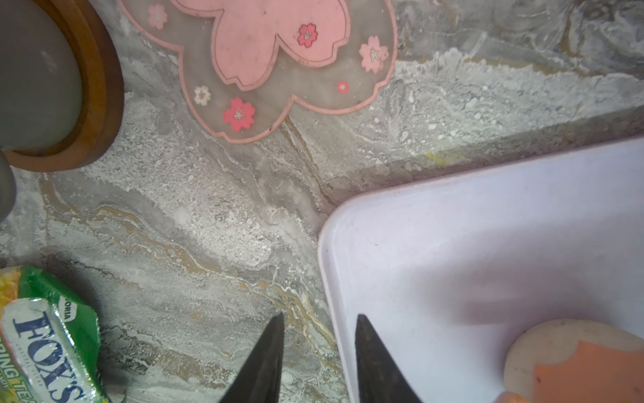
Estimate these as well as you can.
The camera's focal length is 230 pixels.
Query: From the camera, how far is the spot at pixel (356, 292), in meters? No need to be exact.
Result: Around 0.15 m.
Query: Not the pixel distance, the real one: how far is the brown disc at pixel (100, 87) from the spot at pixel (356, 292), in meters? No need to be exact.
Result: Around 0.19 m.
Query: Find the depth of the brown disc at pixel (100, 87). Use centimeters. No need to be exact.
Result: Around 12 cm.
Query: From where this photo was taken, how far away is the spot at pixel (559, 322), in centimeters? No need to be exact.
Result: Around 14 cm.
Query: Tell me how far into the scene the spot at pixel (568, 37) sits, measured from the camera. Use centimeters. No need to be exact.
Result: Around 11 cm.
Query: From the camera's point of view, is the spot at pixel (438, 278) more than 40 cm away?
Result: No.
